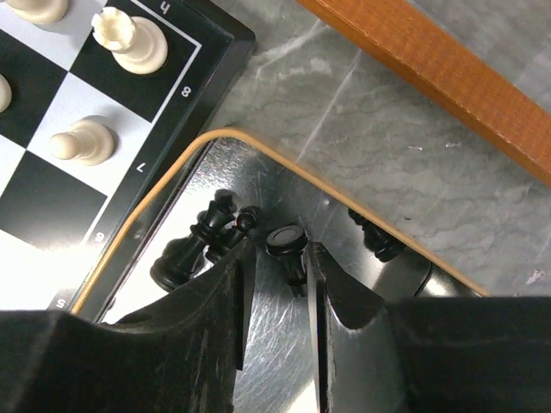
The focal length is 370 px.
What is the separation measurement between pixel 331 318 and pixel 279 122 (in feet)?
0.322

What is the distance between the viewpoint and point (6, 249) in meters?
0.143

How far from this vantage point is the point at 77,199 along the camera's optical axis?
0.140m

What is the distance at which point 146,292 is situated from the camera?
0.534 feet

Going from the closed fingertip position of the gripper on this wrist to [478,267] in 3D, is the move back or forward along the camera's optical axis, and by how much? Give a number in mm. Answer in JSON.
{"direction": "forward", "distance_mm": 22}

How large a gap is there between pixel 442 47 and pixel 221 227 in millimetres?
106

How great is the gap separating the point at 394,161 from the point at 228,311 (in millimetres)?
98

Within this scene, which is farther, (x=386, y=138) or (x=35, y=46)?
(x=386, y=138)

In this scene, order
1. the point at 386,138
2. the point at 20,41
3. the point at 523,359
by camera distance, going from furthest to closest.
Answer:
the point at 386,138
the point at 20,41
the point at 523,359

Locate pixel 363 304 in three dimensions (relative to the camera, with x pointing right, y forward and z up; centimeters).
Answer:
(2.0, 8.4, -2.2)

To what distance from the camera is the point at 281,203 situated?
158 mm

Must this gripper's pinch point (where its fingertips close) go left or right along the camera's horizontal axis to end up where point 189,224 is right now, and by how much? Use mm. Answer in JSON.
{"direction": "left", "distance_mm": 38}

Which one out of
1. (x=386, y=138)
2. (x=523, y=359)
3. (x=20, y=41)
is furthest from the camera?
(x=386, y=138)

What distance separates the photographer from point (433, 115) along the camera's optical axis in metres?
0.155

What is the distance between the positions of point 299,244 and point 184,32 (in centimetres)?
8.8

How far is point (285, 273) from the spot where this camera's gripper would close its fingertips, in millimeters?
19

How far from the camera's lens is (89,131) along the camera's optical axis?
12.8cm

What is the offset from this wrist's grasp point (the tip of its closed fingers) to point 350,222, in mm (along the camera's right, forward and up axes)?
(31, 13, 11)

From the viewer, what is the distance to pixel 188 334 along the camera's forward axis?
6.5 cm

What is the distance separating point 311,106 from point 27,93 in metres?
0.102

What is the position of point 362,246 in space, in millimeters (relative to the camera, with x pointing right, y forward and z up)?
(39, 165, -18)

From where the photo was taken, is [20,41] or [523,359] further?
[20,41]

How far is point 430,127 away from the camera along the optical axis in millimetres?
157

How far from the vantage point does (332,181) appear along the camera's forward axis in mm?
160

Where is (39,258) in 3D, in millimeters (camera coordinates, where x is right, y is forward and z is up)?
(-89, 144, -20)

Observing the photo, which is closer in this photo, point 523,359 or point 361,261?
point 523,359

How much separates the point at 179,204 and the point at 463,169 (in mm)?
124
